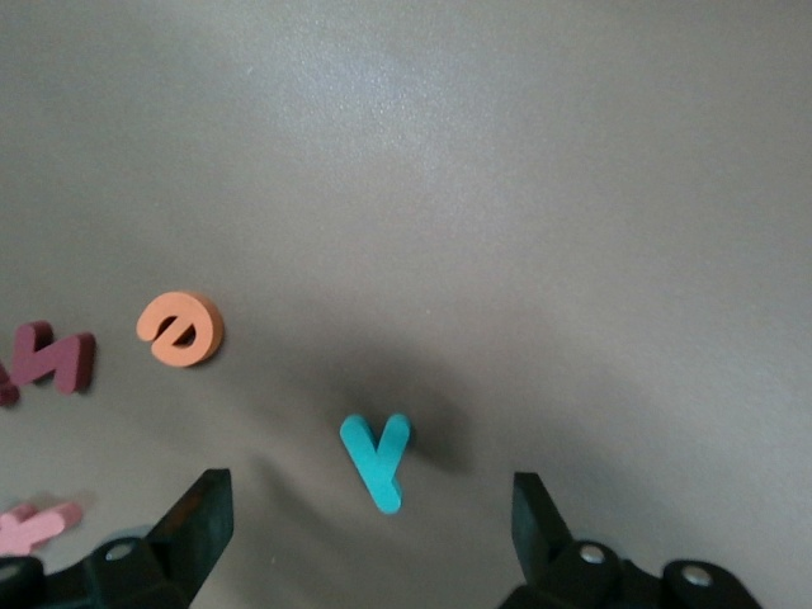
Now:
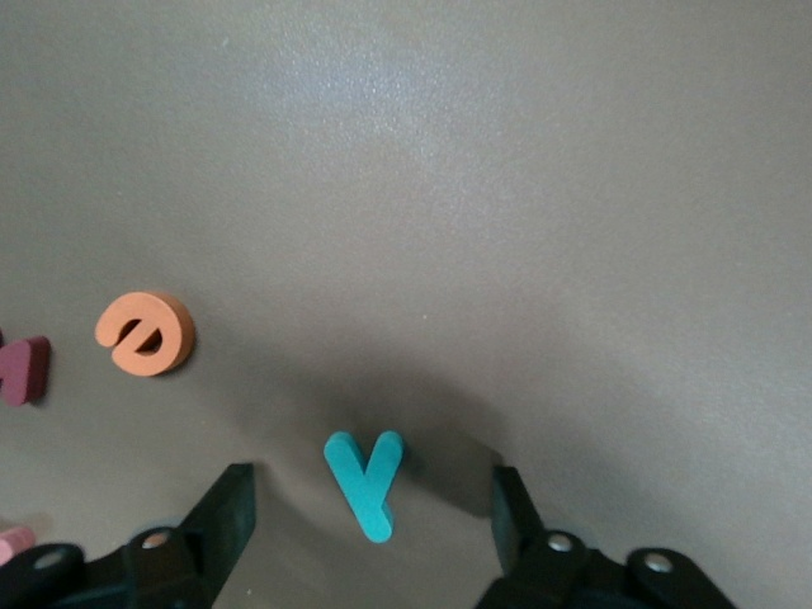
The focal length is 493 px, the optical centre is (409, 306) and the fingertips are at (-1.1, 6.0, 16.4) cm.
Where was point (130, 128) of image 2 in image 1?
[165, 147]
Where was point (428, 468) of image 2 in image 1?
[433, 445]
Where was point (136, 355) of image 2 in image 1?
[172, 348]
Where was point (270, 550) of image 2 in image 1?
[291, 520]
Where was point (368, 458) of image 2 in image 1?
[379, 438]
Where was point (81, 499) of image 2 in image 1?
[123, 478]
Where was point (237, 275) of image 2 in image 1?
[261, 277]
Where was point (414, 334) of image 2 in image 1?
[419, 327]
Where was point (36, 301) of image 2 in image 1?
[82, 301]
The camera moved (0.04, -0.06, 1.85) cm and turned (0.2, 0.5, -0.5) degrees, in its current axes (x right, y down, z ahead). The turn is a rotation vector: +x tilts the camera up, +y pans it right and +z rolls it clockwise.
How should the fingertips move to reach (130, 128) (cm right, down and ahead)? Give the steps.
Match in image 1: (165, 147)
Lens distortion: small
With the camera's turn undone = (165, 147) rotated by (-0.2, -0.5, 0.5) degrees = (161, 146)
Shift in x = 161 - 130 = 31 px
Pixels from centre = 161 - 409 = -248 px
Depth = (focal length × move right - pixels from centre × move ahead) / shift = (493 × 0.04 - (-248) × 1.85) / 31 = (19.72 - (-458.8)) / 31 = 478.52 / 31 = 15.4 cm
Right of the camera ≈ -8.8 cm
Down from the camera ≈ -5.7 cm
From the fingertips = (right, down, depth) - fingertips = (-8.8, -5.7, 15.4) - (-1.1, 6.0, 16.4) = (-7.7, -11.7, -1.0) cm
Between the fingers? no
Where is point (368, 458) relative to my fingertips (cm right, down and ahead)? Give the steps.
Match in image 1: (379, 438)
Lens distortion: small
With the camera's turn undone = (379, 438) rotated by (-0.2, -0.5, 0.5) degrees = (373, 440)
Shift in y = 440 - 458 = -18 px
Pixels from centre = 440 - 306 = 134 px
Depth = (focal length × move down - pixels from centre × move ahead) / shift = (493 × (-0.06) - 134 × 1.85) / (-18) = (-29.58 - 247.9) / (-18) = -277.48 / (-18) = 15.4 cm
Right of the camera = (x - centre x) × depth / focal length = (368 - 409) × 15.4 / 493 = -1.3 cm
Down from the camera = (y - centre y) × depth / focal length = (458 - 306) × 15.4 / 493 = 4.7 cm
From the fingertips = (right, down, depth) - fingertips = (-1.3, 4.7, 15.4) - (-1.1, 6.0, 16.4) = (-0.2, -1.3, -1.0) cm
Between the fingers? maybe
